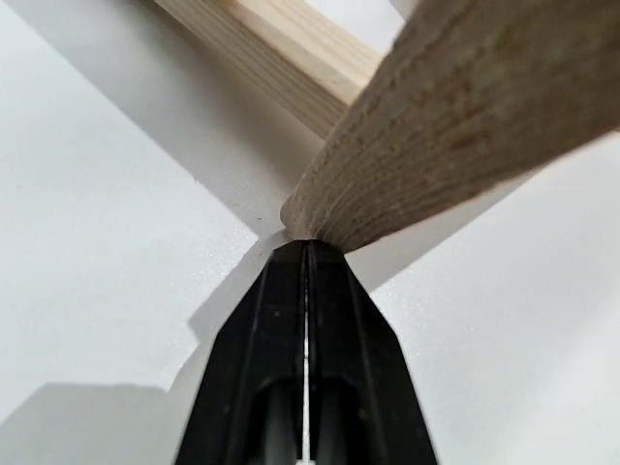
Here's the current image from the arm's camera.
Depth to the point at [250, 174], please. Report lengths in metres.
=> 0.123
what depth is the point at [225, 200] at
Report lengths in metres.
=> 0.116
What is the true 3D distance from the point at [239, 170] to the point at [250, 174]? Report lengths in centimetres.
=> 0.5
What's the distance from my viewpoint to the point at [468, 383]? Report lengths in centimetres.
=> 10.6
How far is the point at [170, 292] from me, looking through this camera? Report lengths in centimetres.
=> 9.8
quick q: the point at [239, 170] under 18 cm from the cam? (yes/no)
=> Yes
